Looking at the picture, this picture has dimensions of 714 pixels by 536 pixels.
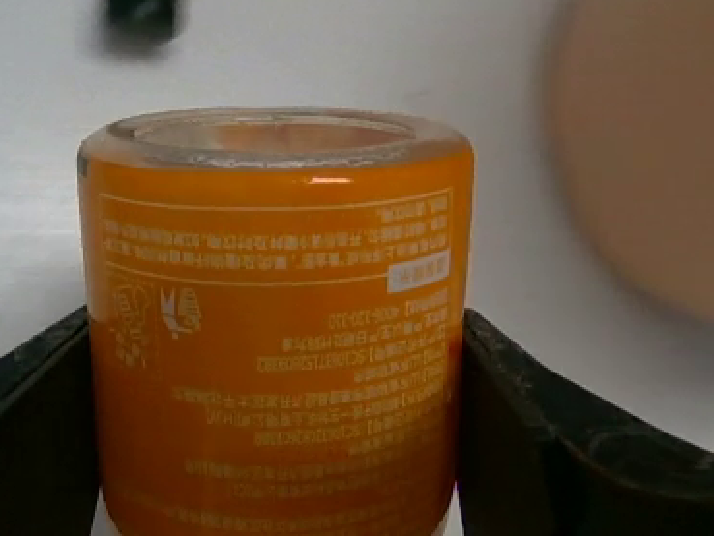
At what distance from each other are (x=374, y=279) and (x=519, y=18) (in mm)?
322

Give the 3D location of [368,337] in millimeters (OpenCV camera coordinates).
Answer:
(1, 9, 103)

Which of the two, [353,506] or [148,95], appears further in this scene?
[148,95]

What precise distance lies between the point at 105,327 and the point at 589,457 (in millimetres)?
70

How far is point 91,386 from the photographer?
0.125 meters

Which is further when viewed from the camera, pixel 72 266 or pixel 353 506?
pixel 72 266

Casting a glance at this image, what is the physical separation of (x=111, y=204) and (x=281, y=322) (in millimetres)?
28

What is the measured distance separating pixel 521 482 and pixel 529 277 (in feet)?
0.944

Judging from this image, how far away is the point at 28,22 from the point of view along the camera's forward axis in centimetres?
29.5

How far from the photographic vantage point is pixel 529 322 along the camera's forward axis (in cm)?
37.2

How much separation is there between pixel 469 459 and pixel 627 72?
9.21 inches

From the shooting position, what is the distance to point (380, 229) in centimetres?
9.8

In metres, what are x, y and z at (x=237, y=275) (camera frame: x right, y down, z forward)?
(-0.015, 0.001, 0.096)

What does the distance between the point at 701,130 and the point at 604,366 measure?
0.481ft

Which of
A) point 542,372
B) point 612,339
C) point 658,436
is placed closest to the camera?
point 658,436

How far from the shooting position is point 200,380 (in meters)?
0.102

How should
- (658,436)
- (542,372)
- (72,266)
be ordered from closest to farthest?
(658,436) < (542,372) < (72,266)

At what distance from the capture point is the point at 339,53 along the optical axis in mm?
346

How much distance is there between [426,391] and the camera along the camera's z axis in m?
0.114

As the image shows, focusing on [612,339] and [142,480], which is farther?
[612,339]

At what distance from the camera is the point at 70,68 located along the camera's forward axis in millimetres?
300

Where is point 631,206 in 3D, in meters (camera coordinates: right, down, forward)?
(0.115, -0.026, 0.325)

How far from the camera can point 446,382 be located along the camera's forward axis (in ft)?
0.392
